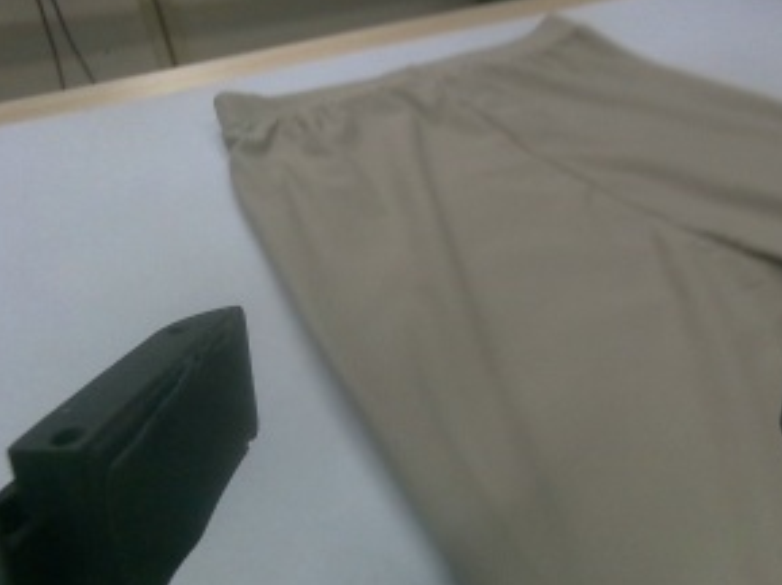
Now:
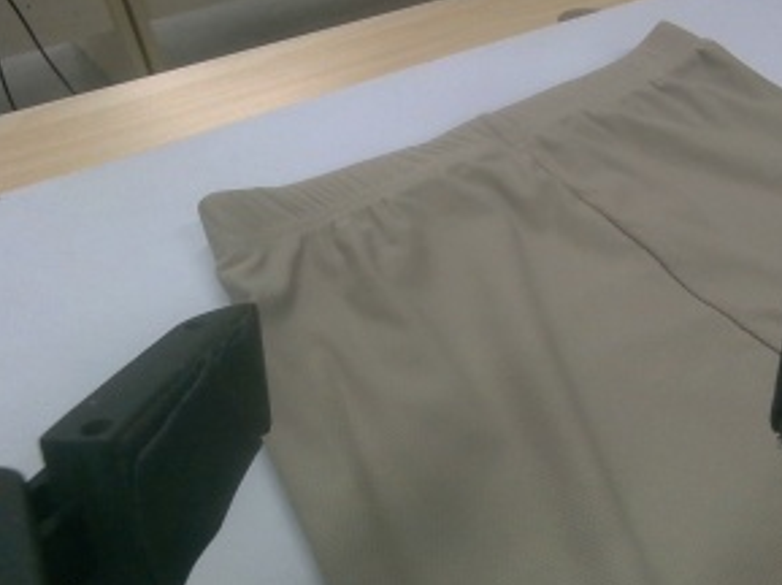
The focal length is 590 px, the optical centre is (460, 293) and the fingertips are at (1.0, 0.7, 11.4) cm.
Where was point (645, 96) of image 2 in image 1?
[530, 56]
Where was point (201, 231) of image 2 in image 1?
[214, 116]
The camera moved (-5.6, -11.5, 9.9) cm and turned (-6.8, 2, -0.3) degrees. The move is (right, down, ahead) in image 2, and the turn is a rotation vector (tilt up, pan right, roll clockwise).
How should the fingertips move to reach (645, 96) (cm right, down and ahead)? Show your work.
Match in image 1: (530, 56)
Lens distortion: small
Without the rotation = (530, 56) rotated by (6.8, -2, 0.3) degrees = (514, -28)
Disparity in x = 514 − 645 = -131 px
Pixels from centre = 514 − 460 = 54 px
Depth = (focal length × move right − pixels from centre × move ahead) ÷ disparity = (590 × (-5.6) − 54 × 9.9) ÷ (-131) = (-3304 − 534.6) ÷ (-131) = -3838.6 ÷ (-131) = 29.3 cm
Right of the camera = (x − centre x) × depth ÷ focal length = (645 − 460) × 29.3 ÷ 590 = 9.2 cm
Down from the camera = (y − centre y) × depth ÷ focal length = (96 − 293) × 29.3 ÷ 590 = -9.8 cm
Offset = (right, down, depth) − fingertips = (9.2, -9.8, 29.3) − (1.0, 0.7, 11.4) = (8.2, -10.5, 17.9) cm
Would the fingertips close on that exact spot? no
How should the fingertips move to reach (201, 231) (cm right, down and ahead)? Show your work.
Match in image 1: (214, 116)
Lens distortion: small
Without the rotation = (214, 116) rotated by (6.8, -2, 0.3) degrees = (179, 31)
Disparity in y = 31 − 231 = -200 px
Pixels from centre = 31 − 293 = -262 px
Depth = (focal length × move down − pixels from centre × move ahead) ÷ disparity = (590 × (-11.5) − (-262) × 9.9) ÷ (-200) = (-6785 − (-2593.8)) ÷ (-200) = -4191.2 ÷ (-200) = 21.0 cm
Right of the camera = (x − centre x) × depth ÷ focal length = (201 − 460) × 21.0 ÷ 590 = -9.2 cm
Down from the camera = (y − centre y) × depth ÷ focal length = (231 − 293) × 21.0 ÷ 590 = -2.2 cm
Offset = (right, down, depth) − fingertips = (-9.2, -2.2, 21.0) − (1.0, 0.7, 11.4) = (-10.2, -2.9, 9.6) cm
Would the fingertips close on that exact spot? no
